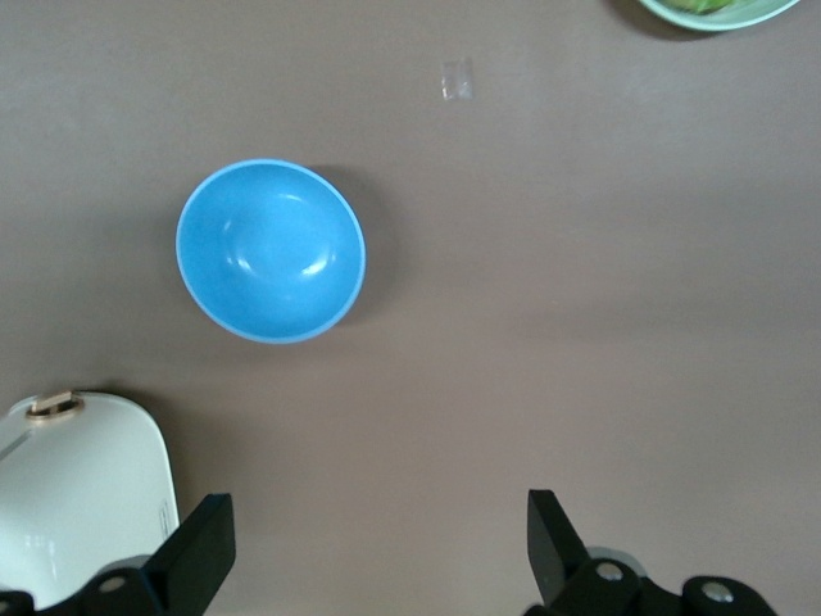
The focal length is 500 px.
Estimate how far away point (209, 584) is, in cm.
13.2
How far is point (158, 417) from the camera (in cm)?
46.0
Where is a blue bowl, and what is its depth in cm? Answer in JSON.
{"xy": [270, 238], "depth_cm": 40.1}
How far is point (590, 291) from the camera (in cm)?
44.0
